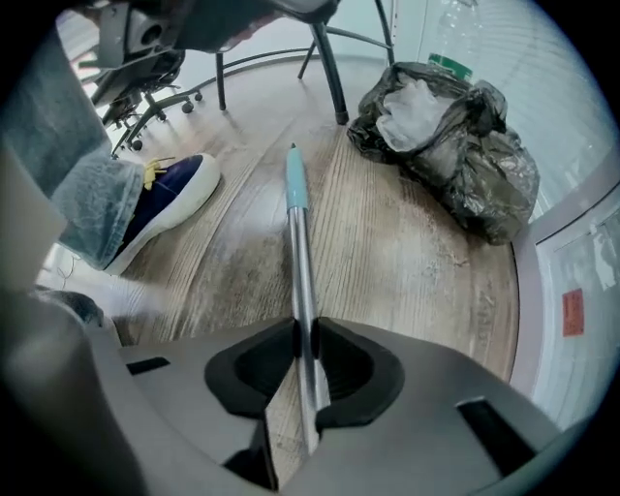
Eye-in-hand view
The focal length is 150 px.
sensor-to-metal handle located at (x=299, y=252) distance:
12.3 cm
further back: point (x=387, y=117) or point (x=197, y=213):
point (x=197, y=213)
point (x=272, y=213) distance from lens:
15.9 cm
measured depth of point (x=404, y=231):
14.1 cm
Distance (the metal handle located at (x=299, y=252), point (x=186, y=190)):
16.4 cm
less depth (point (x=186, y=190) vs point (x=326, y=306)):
point (x=326, y=306)
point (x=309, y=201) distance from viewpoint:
16.2 cm
